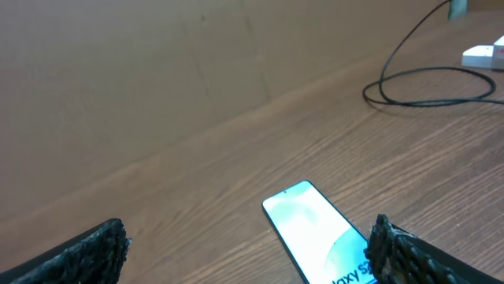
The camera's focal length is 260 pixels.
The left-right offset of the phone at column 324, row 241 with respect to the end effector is 3.0 in to the right.
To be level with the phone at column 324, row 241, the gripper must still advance 5.0 in.
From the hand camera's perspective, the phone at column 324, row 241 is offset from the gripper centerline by 5.6 in down.
